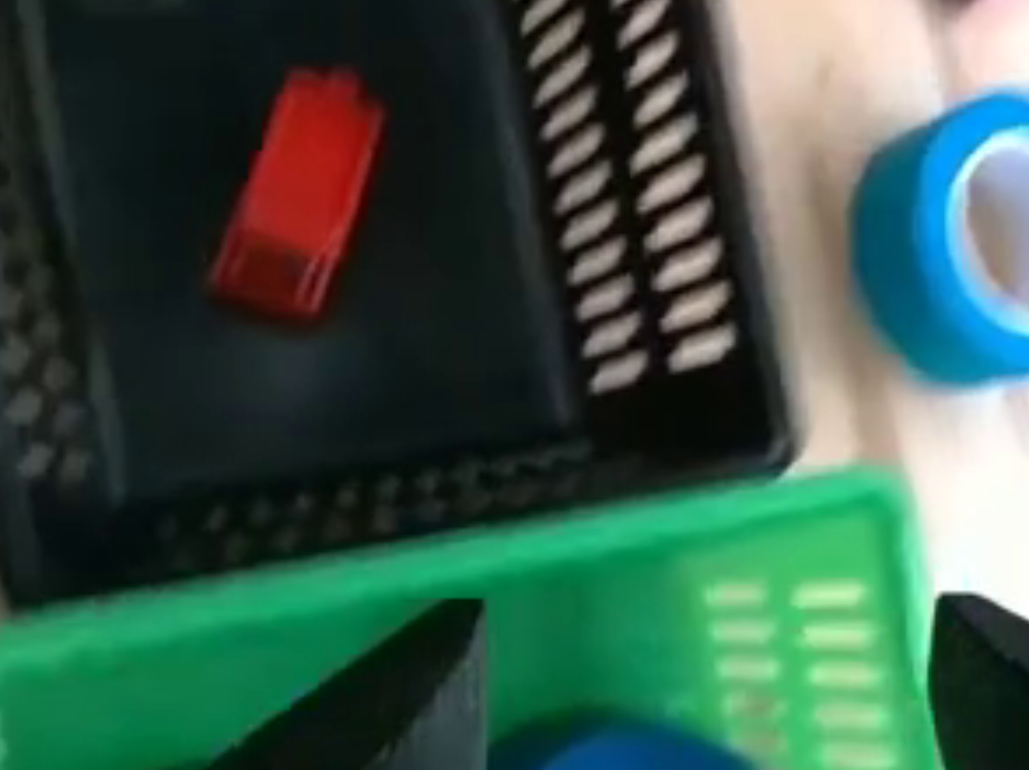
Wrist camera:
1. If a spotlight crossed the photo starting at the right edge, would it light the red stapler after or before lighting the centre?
after
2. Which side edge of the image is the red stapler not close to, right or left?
right
